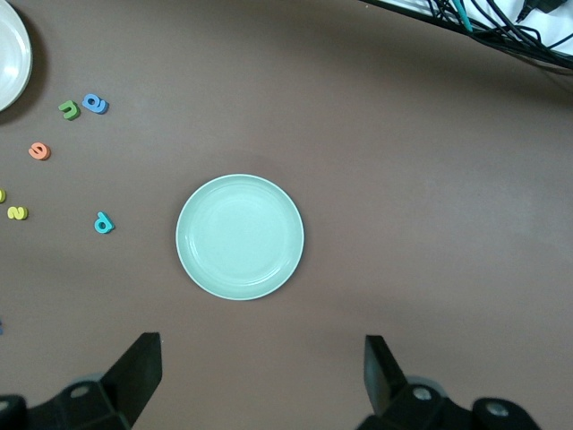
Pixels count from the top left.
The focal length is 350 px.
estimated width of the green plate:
20.0 centimeters.
